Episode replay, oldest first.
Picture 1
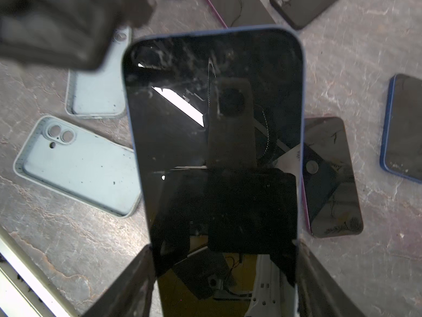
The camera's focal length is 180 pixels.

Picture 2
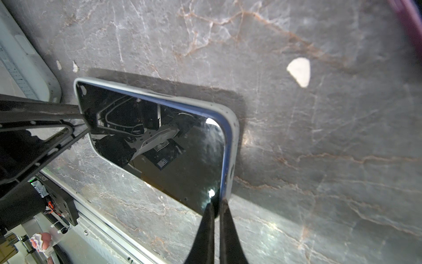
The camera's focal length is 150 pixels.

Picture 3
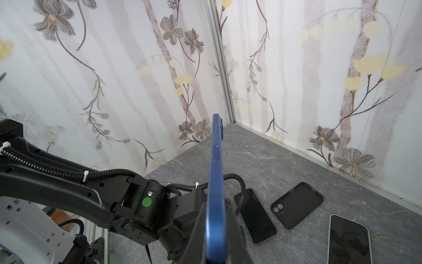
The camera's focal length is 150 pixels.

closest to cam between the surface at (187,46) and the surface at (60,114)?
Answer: surface at (60,114)
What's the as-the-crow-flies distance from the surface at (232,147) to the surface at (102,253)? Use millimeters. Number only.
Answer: 575
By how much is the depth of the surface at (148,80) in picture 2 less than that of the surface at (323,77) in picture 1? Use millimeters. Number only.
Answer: 156
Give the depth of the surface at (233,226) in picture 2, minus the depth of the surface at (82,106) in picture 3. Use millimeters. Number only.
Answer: -475
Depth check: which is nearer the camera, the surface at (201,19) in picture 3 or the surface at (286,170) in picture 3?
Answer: surface at (286,170) in picture 3
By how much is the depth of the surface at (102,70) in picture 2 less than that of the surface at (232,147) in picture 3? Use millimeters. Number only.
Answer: 600
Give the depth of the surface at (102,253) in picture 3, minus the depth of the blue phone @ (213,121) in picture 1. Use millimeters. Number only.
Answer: 383
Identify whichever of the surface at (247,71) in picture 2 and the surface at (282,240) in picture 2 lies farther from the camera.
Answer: surface at (282,240) in picture 2
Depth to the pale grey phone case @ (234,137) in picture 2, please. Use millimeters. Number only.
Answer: 85
